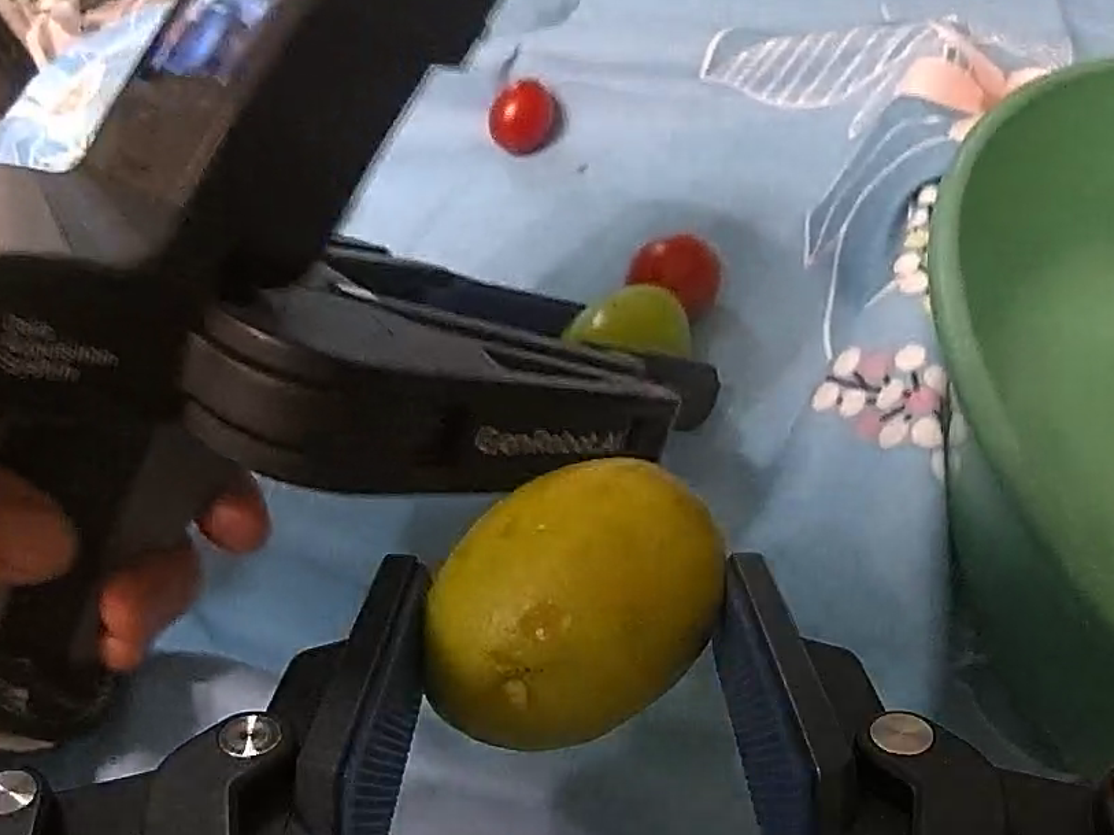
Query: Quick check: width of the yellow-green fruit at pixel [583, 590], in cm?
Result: About 4.4 cm.
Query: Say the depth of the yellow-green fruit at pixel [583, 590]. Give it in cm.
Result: The depth is 9.9 cm.
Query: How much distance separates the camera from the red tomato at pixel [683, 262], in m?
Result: I'd say 0.243 m.
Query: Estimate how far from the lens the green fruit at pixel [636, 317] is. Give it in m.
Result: Estimated at 0.218 m.
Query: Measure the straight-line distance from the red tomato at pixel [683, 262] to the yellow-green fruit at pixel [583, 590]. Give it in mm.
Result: I'd say 158 mm.
